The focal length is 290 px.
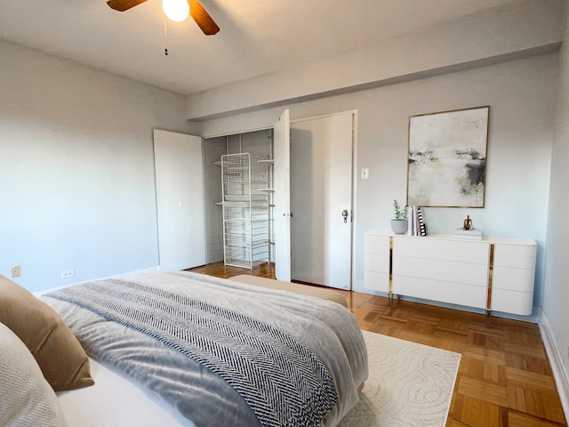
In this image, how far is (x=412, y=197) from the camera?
117 inches

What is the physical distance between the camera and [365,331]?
2.40 metres

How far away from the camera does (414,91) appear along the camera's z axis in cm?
292

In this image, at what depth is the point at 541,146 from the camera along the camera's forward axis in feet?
7.98

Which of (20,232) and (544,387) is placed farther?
(20,232)

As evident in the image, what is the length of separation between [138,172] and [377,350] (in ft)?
11.3

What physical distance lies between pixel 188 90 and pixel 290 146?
69.9 inches

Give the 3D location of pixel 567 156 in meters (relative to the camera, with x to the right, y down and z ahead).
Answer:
(1.75, -0.36, 1.82)

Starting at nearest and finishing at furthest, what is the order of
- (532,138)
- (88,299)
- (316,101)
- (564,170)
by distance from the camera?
(88,299), (564,170), (532,138), (316,101)

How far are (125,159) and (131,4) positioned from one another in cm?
209

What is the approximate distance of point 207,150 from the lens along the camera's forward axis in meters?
4.83

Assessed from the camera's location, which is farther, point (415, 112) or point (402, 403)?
point (415, 112)

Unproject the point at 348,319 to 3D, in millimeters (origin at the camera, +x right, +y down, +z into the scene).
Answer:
(309, 516, 1430)

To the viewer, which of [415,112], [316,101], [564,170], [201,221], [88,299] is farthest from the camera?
[201,221]

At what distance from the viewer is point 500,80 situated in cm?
255

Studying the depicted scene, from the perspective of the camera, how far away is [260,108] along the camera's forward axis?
391 cm

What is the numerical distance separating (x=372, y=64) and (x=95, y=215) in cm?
346

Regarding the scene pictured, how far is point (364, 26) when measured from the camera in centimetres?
257

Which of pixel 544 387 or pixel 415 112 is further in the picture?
pixel 415 112

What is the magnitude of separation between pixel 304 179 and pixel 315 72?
1.21 meters

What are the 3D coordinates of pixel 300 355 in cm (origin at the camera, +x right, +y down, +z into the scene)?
(5, 50, 104)

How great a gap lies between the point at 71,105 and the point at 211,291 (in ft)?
9.88

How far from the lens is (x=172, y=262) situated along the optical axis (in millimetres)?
4246
